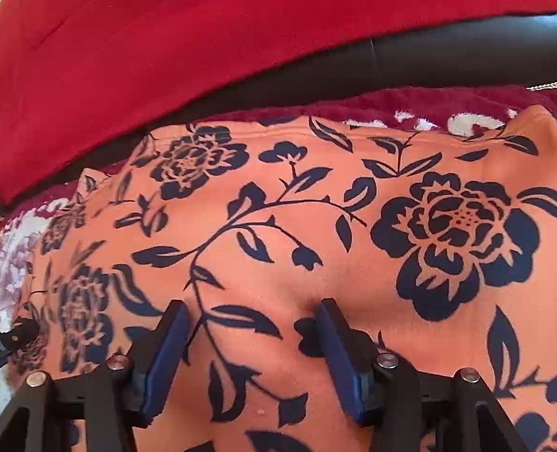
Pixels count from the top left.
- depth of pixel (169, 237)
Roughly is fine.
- 14 cm
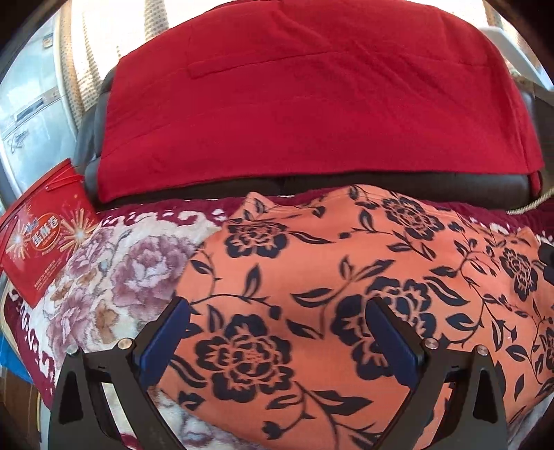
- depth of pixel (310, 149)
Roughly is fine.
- 33 cm
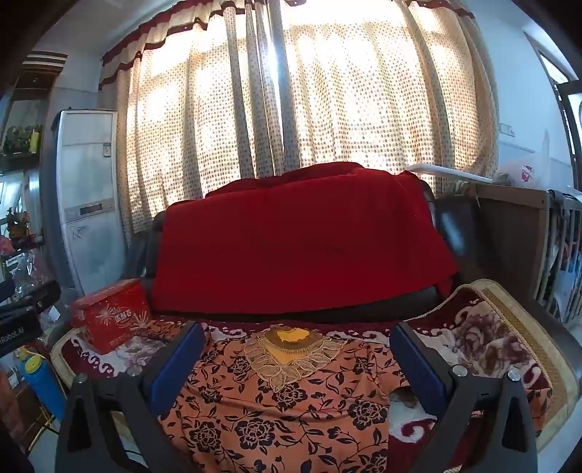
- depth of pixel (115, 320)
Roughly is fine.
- 57 cm
